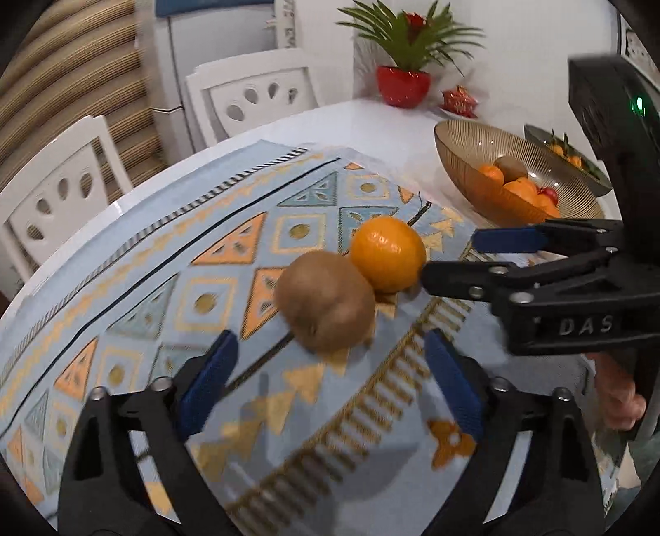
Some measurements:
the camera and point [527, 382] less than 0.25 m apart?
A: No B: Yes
B
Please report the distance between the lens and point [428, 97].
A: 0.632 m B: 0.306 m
A
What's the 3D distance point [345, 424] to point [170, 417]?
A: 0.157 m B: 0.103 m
B
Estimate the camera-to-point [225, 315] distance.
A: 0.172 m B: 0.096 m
A
